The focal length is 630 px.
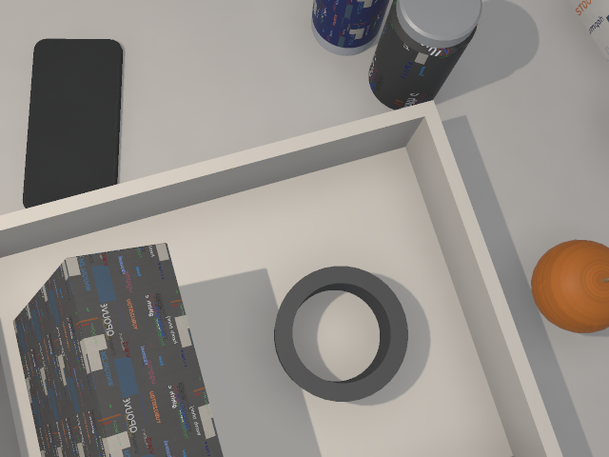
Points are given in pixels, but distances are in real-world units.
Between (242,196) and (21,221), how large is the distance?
7.02 inches

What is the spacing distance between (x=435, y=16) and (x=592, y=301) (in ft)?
0.805

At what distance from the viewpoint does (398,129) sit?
51.0 cm

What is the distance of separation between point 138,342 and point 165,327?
0.018 metres

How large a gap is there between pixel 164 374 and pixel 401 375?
9.20 inches

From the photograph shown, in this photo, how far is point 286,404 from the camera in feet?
1.685

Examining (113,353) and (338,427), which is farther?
(338,427)

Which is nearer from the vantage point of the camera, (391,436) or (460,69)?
(391,436)

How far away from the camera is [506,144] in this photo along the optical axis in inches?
22.68

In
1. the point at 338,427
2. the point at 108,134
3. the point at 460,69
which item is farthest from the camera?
the point at 460,69

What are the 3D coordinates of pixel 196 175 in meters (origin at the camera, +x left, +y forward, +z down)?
(0.082, 0.475, -0.040)

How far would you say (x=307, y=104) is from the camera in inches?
22.56

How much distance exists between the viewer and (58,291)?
0.370m

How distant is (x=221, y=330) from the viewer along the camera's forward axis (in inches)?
20.58

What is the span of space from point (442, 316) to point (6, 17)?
476mm

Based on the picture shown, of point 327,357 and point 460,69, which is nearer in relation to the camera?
point 327,357

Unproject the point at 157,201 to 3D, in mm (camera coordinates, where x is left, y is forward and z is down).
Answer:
(118, 503, -22)

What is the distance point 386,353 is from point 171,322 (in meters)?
0.183

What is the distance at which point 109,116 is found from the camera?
1.807 ft

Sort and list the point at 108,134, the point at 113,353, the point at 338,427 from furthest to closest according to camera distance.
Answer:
the point at 108,134, the point at 338,427, the point at 113,353

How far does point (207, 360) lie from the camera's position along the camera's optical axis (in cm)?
51.7

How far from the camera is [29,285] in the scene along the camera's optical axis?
52.1cm

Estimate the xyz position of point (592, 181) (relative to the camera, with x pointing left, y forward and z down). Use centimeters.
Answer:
(-26.3, 57.3, -4.3)
